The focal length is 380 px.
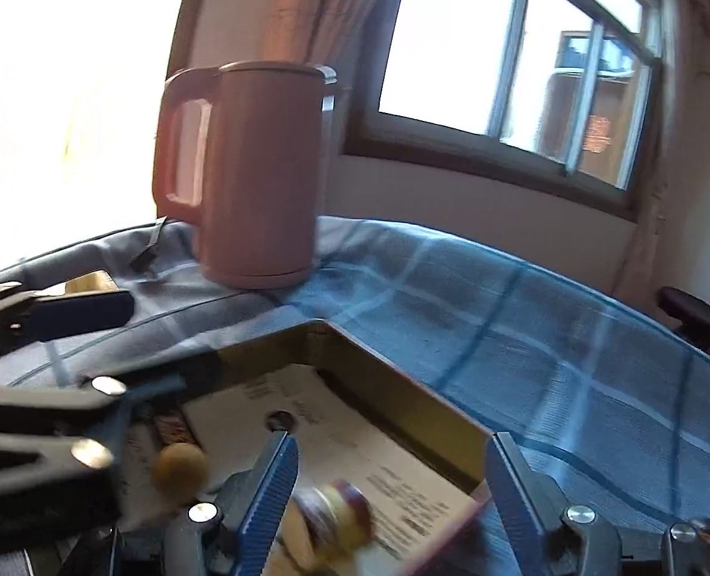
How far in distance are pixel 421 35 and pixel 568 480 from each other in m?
1.34

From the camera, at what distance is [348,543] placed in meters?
0.12

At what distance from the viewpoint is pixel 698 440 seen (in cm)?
20.3

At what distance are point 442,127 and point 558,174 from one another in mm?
695

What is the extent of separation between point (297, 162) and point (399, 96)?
38.87 inches

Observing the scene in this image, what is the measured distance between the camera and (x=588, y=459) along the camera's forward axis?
0.19 metres

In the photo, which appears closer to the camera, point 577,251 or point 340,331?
point 340,331

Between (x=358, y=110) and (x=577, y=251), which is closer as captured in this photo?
(x=358, y=110)

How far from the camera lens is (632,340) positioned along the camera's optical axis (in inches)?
11.15

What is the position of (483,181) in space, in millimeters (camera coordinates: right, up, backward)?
(466, 411, -1306)

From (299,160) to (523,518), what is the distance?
0.35 m

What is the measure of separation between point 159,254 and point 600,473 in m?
0.47

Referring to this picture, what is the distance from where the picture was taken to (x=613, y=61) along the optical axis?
1375 millimetres

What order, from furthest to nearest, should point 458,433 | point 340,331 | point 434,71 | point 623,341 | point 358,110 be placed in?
point 434,71 > point 358,110 > point 623,341 > point 340,331 > point 458,433

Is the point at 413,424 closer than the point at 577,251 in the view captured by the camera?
Yes

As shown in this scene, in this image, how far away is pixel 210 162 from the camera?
344 millimetres

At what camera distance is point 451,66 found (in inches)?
46.10

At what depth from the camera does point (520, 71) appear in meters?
1.25

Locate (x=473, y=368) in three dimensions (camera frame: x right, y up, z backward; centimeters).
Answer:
(9.4, -6.3, -28.3)

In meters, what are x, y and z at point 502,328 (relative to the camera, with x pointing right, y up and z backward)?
(0.132, -0.034, -0.318)

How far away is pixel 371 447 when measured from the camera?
0.648 feet

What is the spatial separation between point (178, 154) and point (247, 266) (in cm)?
14.5

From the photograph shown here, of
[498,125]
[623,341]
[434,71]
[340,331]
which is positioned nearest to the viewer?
[340,331]
